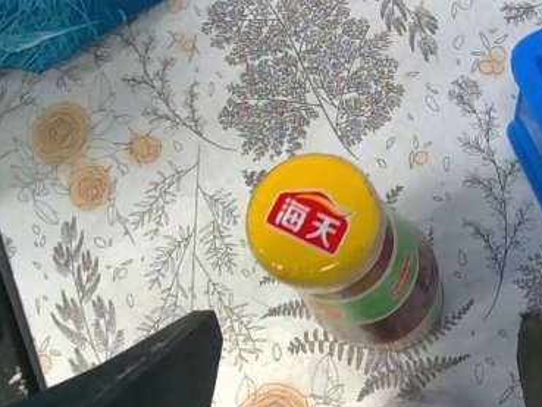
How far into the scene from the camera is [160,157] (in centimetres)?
38.5

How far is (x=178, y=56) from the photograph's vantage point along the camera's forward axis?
0.40 meters

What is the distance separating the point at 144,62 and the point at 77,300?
5.76 inches

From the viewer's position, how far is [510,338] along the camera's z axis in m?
0.30

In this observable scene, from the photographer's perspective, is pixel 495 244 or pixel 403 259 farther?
pixel 495 244

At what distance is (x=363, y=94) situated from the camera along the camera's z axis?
1.175 ft

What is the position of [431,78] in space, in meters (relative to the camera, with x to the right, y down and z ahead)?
(0.090, -0.070, 0.349)

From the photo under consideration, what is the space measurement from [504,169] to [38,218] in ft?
0.88

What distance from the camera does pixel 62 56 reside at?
0.38 meters

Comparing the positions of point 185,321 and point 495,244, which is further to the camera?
point 495,244

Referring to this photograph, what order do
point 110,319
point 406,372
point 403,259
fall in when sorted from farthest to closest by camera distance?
1. point 110,319
2. point 406,372
3. point 403,259

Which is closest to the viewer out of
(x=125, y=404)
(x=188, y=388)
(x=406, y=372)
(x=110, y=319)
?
(x=125, y=404)

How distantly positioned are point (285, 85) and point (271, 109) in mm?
16

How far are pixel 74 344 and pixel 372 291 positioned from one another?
24.6 cm

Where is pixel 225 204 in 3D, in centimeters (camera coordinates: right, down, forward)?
(-2.4, 0.1, 36.6)

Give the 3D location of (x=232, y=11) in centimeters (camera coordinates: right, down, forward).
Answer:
(-2.1, -11.5, 39.6)

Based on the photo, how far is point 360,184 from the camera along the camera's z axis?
148 mm

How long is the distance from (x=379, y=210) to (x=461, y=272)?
0.617 ft

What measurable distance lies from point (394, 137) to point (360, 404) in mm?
144

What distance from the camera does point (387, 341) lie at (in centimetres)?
23.2

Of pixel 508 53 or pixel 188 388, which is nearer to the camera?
pixel 188 388

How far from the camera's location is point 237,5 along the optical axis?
15.57 inches

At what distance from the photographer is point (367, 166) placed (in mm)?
347
